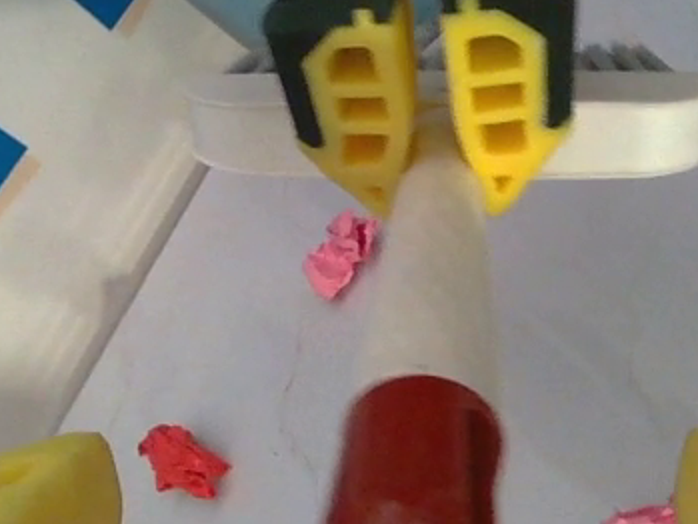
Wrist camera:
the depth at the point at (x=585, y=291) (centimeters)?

It's about 37cm away.

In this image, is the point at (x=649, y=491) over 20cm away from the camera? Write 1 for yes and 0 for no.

1

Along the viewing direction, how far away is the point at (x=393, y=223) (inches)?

The point at (x=393, y=223) sits about 6in away.

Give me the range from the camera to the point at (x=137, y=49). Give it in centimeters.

Its depth is about 68cm.

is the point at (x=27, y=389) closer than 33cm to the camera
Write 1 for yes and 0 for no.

0

